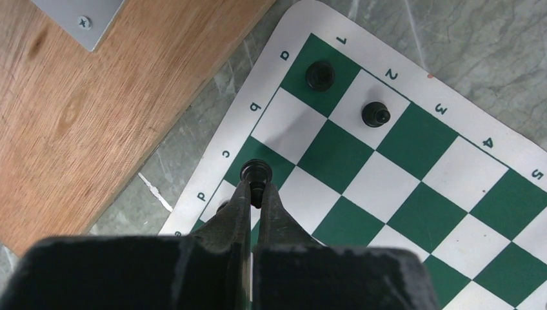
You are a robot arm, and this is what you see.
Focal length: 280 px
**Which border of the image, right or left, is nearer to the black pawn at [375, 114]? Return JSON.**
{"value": "right"}

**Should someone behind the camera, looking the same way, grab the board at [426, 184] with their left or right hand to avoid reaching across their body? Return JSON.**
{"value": "right"}

